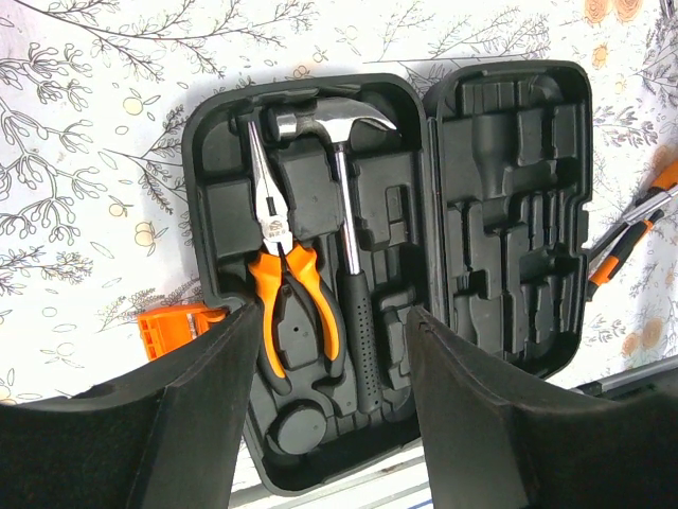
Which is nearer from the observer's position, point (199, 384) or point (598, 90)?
point (199, 384)

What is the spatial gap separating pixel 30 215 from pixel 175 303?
8.4 cm

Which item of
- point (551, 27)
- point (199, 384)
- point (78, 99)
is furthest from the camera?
point (551, 27)

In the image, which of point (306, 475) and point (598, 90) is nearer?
point (306, 475)

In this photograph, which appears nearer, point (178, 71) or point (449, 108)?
point (178, 71)

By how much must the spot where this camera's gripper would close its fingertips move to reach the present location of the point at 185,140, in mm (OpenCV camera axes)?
(-70, -75, 45)

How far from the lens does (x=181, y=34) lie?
0.698 feet

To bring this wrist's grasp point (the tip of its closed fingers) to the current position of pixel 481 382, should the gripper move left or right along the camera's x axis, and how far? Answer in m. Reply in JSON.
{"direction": "right", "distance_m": 0.031}

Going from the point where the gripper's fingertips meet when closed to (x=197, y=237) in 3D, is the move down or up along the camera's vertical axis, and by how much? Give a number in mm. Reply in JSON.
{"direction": "up", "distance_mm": 30}

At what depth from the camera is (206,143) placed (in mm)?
220

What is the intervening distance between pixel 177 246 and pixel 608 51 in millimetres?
380

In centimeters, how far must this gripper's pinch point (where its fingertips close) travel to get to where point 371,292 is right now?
13.8

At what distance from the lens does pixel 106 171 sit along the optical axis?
8.34 inches

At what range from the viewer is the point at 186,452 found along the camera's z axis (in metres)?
0.077

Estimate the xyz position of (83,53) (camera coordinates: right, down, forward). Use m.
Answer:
(-0.125, -0.100, 0.197)

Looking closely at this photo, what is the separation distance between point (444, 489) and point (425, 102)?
234 mm

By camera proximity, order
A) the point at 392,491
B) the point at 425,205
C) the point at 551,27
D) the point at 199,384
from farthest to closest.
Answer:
the point at 392,491 → the point at 551,27 → the point at 425,205 → the point at 199,384

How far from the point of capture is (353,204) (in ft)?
0.824

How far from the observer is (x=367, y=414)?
31.0 cm

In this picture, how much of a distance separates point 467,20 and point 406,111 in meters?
0.098

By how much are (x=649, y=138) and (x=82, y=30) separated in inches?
18.46

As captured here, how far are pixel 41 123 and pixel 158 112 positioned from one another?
0.174 feet

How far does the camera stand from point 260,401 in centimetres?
24.8

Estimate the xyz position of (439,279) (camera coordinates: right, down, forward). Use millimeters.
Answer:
(66, 13, 282)

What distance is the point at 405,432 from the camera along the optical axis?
31.0 cm

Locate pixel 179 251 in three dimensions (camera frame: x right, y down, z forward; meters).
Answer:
(-0.093, -0.005, 0.236)

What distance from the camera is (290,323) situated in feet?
0.828
